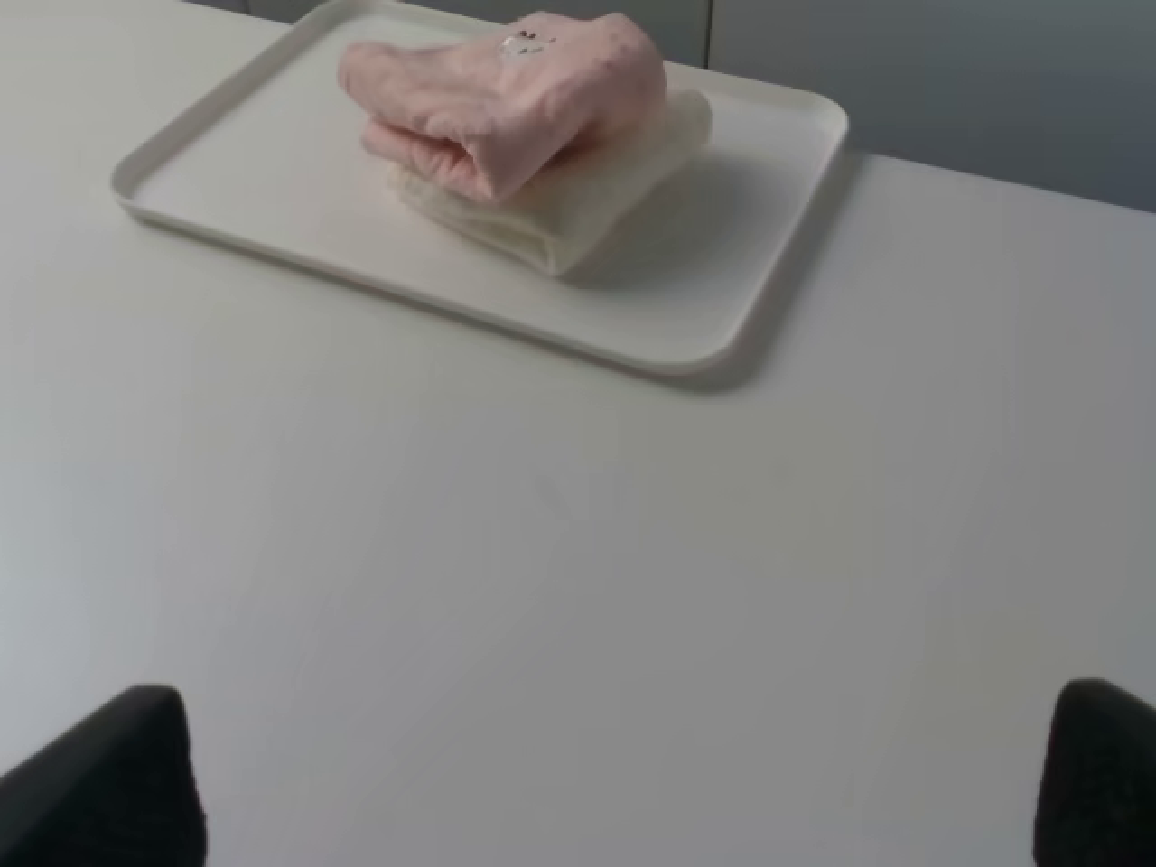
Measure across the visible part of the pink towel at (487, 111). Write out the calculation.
Actual size ≈ 16.1 cm
Edges: (364, 133), (663, 82)
Apparent size = √((663 - 364)² + (133 - 82)²) = 303 px
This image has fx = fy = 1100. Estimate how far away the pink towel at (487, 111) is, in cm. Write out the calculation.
Depth = focal length · actual size / apparent size = 1100 · 16.1 / 303 = 58.4 cm
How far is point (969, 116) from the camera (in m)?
0.724
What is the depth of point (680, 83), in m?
0.693
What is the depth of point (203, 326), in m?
0.541
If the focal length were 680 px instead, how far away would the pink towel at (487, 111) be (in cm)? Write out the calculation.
Depth = focal length · actual size / apparent size = 680 · 16.1 / 303 = 36.1 cm
